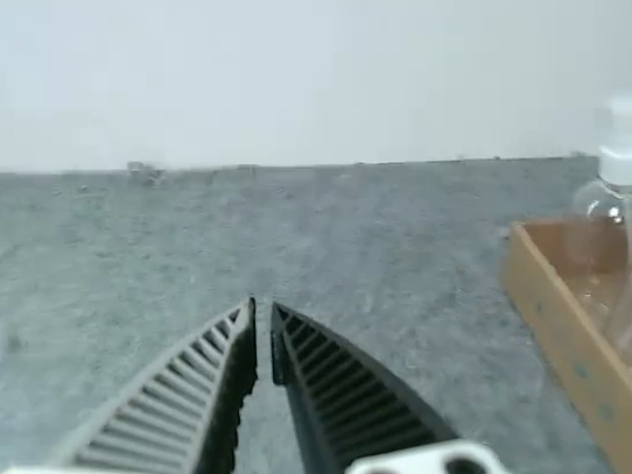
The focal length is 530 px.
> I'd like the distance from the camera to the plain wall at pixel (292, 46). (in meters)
0.452 m
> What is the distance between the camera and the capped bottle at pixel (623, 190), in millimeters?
272 mm
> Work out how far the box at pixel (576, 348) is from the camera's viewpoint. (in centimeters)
28.3 cm
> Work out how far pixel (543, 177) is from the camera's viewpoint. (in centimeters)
46.5 cm
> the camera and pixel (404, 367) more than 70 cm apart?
No
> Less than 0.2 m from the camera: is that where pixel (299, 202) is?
No
